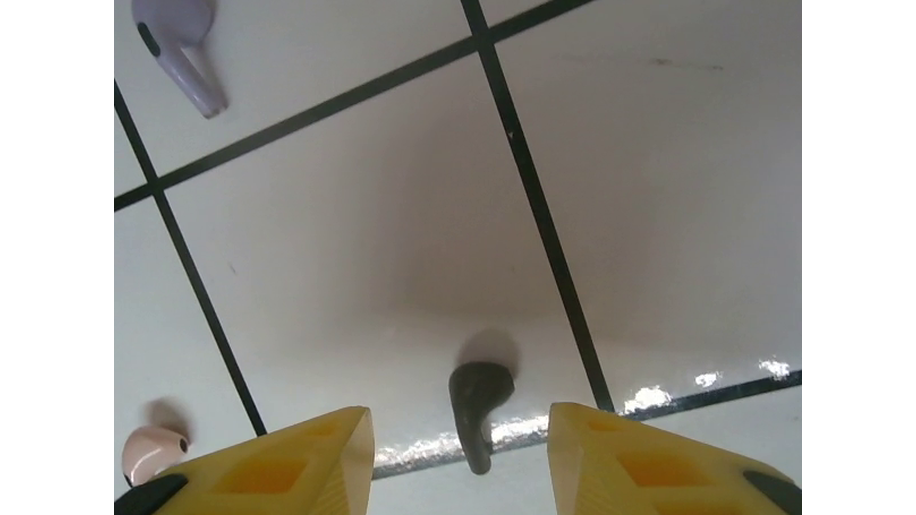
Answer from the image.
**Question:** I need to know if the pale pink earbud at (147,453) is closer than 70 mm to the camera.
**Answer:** No

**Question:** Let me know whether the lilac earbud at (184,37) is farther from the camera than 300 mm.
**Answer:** No

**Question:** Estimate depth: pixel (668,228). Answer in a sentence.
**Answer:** From where the picture was taken, pixel (668,228) is about 105 mm away.

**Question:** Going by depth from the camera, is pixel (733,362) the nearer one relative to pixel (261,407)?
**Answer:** Yes

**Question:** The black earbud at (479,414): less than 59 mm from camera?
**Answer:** No

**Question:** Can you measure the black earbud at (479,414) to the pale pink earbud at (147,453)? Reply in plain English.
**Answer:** Straight-line distance, the black earbud at (479,414) to the pale pink earbud at (147,453): 101 mm.

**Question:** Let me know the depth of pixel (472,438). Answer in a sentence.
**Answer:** From the look of it, pixel (472,438) is 119 mm from the camera.

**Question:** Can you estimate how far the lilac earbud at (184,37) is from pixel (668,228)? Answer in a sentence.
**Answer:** From pixel (668,228) to the lilac earbud at (184,37) it is 128 mm.

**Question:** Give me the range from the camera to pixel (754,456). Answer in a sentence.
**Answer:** The z-distance from the camera to pixel (754,456) is 111 mm.

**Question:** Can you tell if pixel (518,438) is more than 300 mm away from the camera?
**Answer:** No

